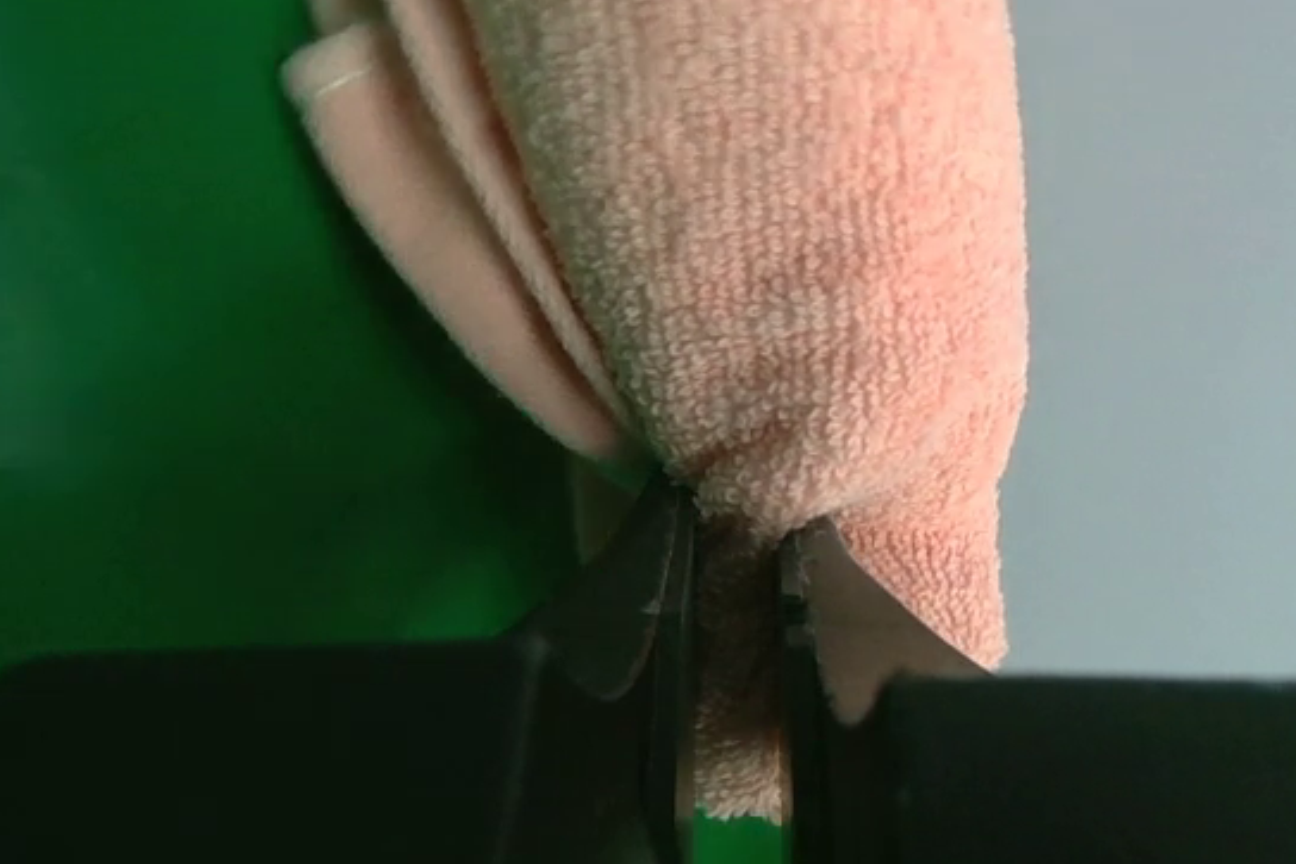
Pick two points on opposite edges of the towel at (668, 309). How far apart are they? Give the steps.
Physical span ≈ 8.4 cm
Edge pixels: (442, 319), (1025, 294)
Span in pixels = √((1025 − 442)² + (319 − 294)²) = 584 px
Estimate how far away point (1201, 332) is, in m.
0.250
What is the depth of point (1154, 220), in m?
0.238
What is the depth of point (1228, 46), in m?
0.210
